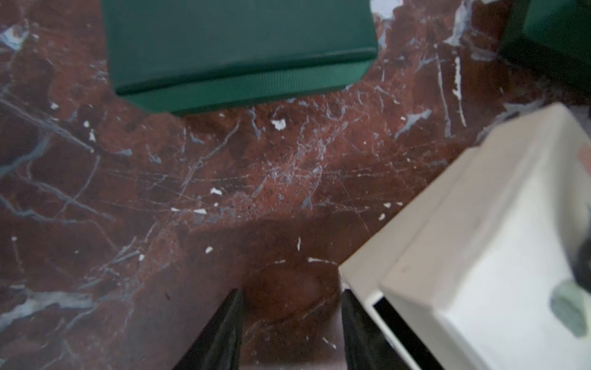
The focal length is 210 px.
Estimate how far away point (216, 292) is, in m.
0.098
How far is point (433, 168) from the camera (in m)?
0.104
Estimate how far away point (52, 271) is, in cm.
9.4
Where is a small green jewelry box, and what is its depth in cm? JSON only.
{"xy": [198, 55], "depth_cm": 6.3}
